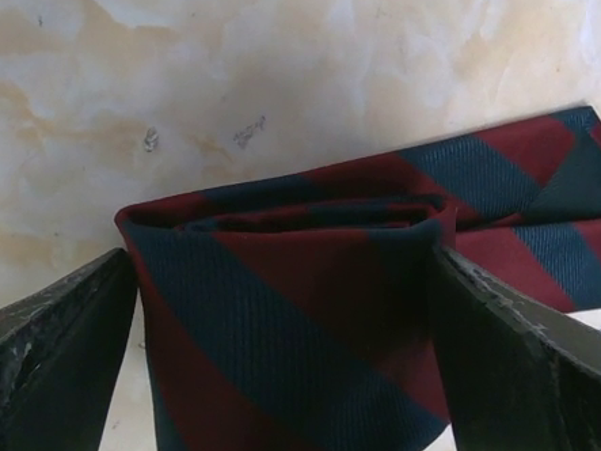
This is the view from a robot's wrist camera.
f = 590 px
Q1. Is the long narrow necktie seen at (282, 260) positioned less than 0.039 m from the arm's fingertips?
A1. yes

